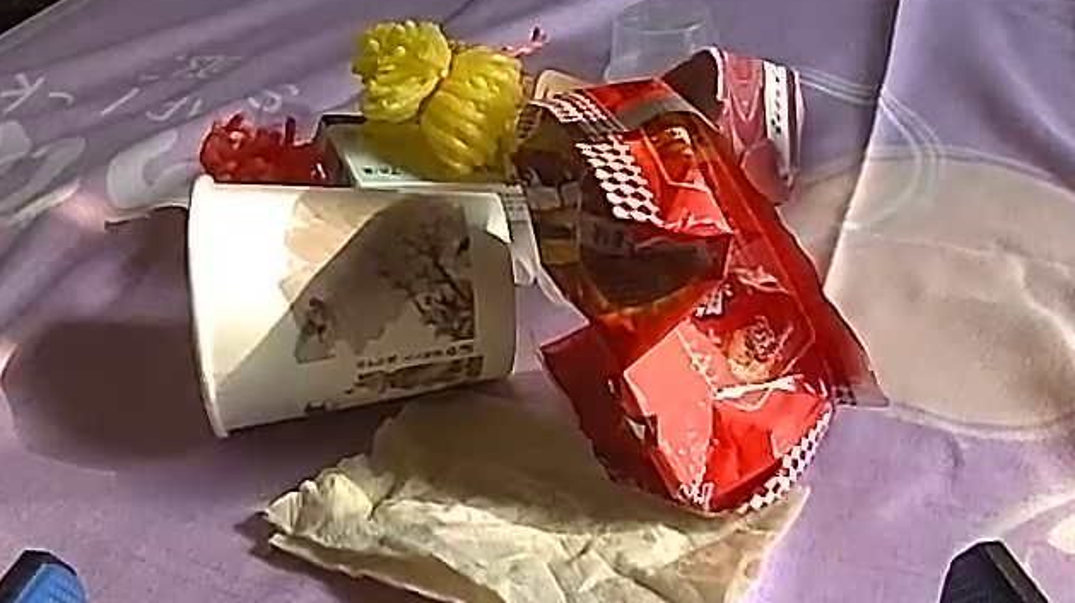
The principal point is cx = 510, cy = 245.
Prompt: I need the 3D location of the white paper cup in the camera's coordinate frame (x right, y up, z backward). What is it in centimeters?
Response: (-4.4, -1.0, -26.2)

Prompt: What is the 3D position of the crumpled tissue relative to the camera, given as x, y, z in centimeters with axes x right, y up, z backward?
Response: (0.3, -6.6, -23.6)

